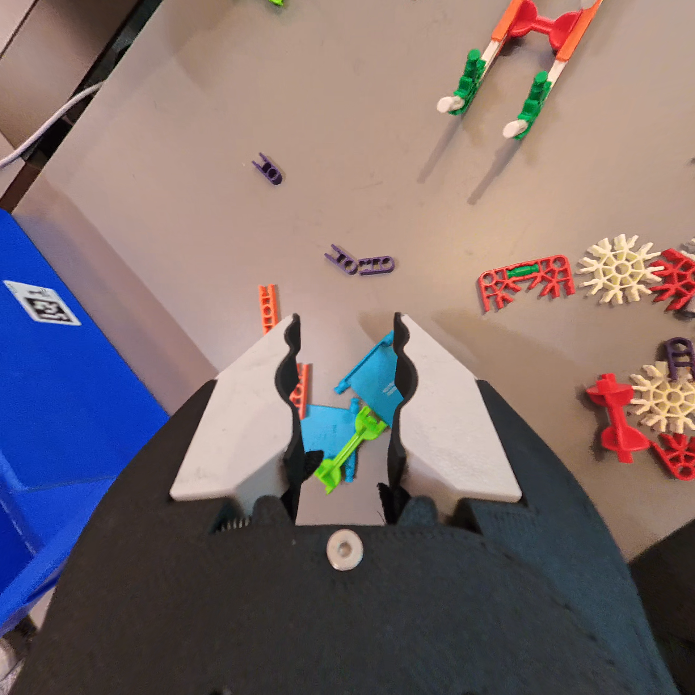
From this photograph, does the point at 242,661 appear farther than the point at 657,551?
No

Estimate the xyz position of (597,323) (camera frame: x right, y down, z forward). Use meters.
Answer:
(0.143, -0.014, 0.167)

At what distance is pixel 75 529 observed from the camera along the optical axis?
0.18m

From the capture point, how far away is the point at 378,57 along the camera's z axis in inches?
7.63

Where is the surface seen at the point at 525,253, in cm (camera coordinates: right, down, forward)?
(10.7, -5.7, 17.5)

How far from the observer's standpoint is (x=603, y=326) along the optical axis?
166mm

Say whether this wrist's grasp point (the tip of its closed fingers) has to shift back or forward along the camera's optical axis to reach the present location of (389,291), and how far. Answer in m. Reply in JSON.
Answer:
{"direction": "forward", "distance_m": 0.041}

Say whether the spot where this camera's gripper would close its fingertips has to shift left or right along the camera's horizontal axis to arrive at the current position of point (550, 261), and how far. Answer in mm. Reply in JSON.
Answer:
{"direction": "right", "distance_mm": 116}

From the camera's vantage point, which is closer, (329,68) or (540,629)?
(540,629)

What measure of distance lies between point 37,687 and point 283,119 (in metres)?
0.27

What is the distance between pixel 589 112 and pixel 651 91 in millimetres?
30

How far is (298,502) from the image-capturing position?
0.20 metres

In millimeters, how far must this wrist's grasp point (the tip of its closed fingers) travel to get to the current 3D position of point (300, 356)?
67

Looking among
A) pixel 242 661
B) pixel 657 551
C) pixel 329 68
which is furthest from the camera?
pixel 329 68

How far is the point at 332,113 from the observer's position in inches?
7.90

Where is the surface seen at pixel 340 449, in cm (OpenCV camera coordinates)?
(-0.5, 6.9, 19.7)

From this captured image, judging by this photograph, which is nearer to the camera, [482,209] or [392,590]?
[392,590]

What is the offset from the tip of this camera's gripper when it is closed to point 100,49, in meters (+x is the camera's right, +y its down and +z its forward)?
(-0.206, -0.232, 0.090)

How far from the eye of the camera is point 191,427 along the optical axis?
7.6cm

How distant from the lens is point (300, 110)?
205 mm

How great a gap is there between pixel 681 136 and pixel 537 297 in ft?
0.36

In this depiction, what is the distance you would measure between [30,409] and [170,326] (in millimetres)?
96

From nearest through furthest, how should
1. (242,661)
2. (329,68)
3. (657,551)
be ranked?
1. (242,661)
2. (657,551)
3. (329,68)

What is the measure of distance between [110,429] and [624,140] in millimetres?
342

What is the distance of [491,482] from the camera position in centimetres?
6.3

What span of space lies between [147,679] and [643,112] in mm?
286

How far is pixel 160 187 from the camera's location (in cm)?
23.0
